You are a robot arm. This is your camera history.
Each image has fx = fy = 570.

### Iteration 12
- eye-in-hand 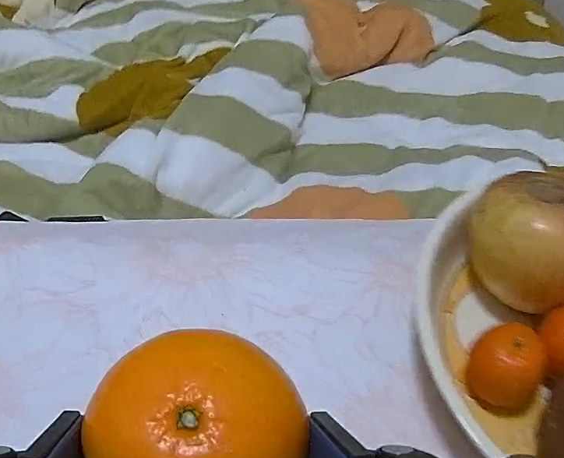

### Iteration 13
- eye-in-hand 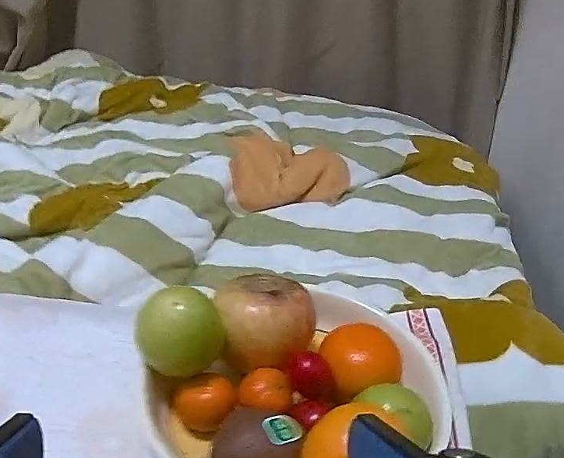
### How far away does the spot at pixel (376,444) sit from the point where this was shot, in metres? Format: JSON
{"estimate_m": 0.121}

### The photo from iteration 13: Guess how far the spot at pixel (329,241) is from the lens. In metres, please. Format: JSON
{"estimate_m": 0.882}

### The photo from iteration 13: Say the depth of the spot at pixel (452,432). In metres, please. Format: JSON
{"estimate_m": 0.363}

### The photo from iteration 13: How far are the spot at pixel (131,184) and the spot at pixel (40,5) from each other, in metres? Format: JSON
{"estimate_m": 0.642}

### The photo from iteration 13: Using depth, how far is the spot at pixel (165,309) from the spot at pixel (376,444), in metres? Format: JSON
{"estimate_m": 0.229}

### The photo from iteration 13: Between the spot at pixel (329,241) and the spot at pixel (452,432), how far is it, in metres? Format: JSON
{"estimate_m": 0.533}

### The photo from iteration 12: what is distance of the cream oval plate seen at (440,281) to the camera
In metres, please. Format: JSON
{"estimate_m": 0.277}

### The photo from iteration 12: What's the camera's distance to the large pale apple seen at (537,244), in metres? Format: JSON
{"estimate_m": 0.244}

